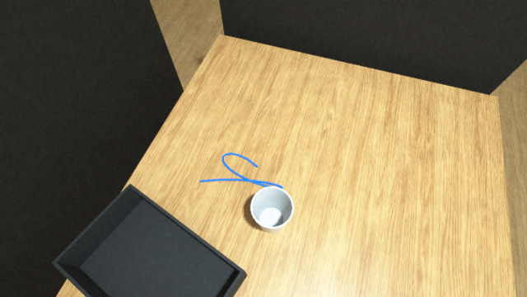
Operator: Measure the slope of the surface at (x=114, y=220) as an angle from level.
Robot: about 90 degrees
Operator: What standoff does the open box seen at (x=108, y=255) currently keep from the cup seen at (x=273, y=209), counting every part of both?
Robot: about 8.1 centimetres
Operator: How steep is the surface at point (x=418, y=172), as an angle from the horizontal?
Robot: about 0 degrees
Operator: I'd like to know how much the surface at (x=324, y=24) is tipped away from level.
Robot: about 90 degrees
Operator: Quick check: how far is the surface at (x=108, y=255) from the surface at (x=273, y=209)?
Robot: about 36.3 centimetres
